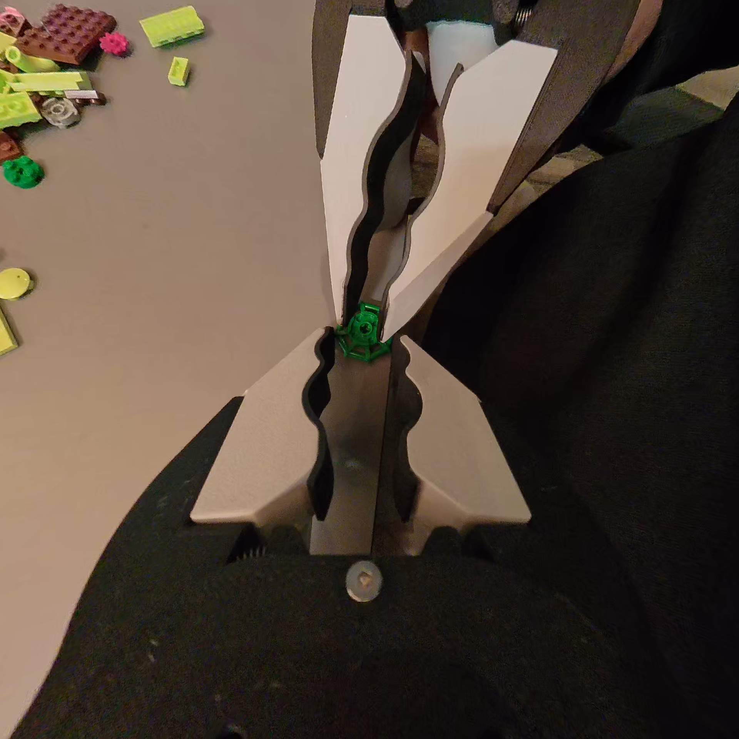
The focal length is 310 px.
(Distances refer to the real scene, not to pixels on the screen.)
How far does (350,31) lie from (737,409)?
161mm

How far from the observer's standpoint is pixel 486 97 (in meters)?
0.092

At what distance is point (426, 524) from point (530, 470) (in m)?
0.028

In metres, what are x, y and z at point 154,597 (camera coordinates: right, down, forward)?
(-0.036, 0.038, 0.051)

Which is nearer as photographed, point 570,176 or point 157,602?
point 157,602

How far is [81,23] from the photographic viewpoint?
179mm

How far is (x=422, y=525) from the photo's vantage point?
7.6 centimetres

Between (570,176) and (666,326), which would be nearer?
(666,326)

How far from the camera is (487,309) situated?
148 millimetres

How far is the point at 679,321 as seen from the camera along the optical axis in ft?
0.324

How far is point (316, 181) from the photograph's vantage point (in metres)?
0.173

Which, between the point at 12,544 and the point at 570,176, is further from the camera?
the point at 570,176

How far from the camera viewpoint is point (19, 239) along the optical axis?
0.505ft

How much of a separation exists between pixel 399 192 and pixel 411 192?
0.033 m

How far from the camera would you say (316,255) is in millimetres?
163

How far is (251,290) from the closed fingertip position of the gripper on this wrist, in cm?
6.4

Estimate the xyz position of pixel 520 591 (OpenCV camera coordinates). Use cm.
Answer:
(2.4, 3.5, 4.9)

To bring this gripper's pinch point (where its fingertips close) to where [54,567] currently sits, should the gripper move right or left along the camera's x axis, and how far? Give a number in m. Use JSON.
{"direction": "left", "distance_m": 0.126}

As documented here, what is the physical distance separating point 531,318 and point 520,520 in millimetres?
97

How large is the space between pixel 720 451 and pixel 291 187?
8.05 inches

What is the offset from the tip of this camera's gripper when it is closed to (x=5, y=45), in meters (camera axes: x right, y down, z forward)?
(-0.196, -0.161, 0.015)

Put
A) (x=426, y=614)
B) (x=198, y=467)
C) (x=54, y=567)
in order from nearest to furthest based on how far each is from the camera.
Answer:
(x=426, y=614)
(x=198, y=467)
(x=54, y=567)

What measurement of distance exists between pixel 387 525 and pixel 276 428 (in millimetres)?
81

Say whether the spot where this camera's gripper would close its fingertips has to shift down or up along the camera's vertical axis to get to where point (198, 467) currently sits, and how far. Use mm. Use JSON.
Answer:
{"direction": "down", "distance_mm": 38}

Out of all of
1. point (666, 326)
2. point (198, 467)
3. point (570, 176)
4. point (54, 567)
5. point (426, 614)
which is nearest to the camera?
point (426, 614)

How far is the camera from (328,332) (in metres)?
0.129

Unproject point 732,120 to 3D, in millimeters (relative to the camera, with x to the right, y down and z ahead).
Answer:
(130, -89, 111)
